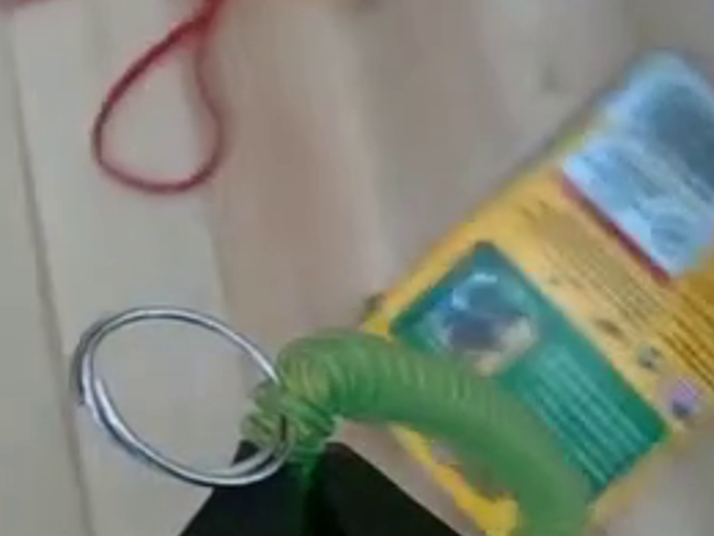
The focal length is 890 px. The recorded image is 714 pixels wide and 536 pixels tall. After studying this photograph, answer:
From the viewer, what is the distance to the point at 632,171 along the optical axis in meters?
0.233

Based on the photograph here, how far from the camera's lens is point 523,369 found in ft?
0.725

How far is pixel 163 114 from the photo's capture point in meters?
0.242

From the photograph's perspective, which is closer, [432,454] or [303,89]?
[432,454]

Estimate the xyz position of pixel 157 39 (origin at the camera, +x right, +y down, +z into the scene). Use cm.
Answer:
(-5.5, -6.3, 24.6)

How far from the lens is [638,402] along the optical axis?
22.1 centimetres

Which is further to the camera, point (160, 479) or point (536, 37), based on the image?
point (536, 37)

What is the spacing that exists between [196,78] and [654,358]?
137 mm

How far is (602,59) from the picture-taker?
250mm

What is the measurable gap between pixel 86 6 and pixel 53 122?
35mm

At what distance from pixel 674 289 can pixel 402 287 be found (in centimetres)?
6.4

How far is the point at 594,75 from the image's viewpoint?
24.9cm

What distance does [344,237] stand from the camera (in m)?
0.238

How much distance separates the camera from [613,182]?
0.232m

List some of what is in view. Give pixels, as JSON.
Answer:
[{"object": "green band", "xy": [300, 410]}, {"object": "small metal ring", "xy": [155, 399]}]

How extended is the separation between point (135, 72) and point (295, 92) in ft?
0.145

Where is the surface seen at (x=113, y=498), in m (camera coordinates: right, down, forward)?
(-0.063, 0.059, 0.221)
